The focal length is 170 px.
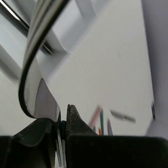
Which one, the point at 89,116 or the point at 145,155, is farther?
the point at 89,116

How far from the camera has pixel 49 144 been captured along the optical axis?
0.251 feet

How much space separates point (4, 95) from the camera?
0.237m

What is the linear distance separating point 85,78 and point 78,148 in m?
0.353

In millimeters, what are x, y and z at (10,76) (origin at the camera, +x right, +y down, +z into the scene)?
(-106, -11, 239)

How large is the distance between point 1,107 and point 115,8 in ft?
1.120

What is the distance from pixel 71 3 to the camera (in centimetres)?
30.0

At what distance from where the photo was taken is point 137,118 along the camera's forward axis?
0.739 m

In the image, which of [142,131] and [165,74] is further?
[142,131]

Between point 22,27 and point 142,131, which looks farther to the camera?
point 142,131

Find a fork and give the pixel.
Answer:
(34, 74)

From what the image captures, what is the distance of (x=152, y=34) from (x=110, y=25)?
0.843 feet

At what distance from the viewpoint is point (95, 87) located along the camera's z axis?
42.5 cm

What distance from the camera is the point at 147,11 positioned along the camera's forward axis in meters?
0.549

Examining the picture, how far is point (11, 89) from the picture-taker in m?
0.245

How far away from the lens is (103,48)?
1.360 feet

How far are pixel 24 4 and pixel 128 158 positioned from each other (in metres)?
0.238

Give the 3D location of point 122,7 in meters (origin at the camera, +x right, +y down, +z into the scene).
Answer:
(0.094, -0.190, 0.441)
